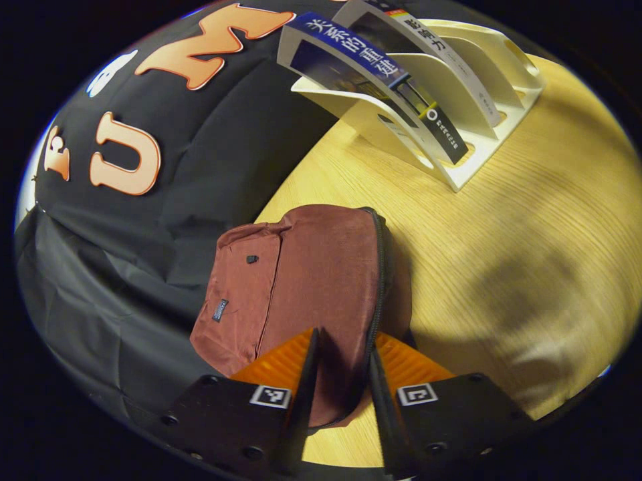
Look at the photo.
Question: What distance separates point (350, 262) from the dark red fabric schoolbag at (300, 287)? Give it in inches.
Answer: 3 inches

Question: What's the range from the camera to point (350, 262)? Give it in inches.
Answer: 6 inches

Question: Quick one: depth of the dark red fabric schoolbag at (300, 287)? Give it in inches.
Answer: 8 inches

